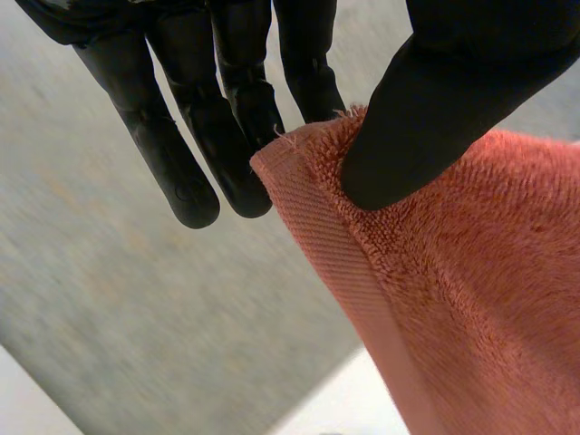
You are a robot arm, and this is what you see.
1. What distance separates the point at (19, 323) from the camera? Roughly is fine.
584 millimetres
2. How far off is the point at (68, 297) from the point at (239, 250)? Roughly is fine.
302 millimetres
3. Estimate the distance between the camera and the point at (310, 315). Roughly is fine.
705 millimetres
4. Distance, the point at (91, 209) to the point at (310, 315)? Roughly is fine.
447 millimetres
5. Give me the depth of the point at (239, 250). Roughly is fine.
676 millimetres
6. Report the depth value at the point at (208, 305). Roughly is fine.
659 millimetres
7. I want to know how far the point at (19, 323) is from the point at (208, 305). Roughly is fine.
307 millimetres
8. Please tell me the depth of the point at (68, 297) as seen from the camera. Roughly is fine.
602 millimetres
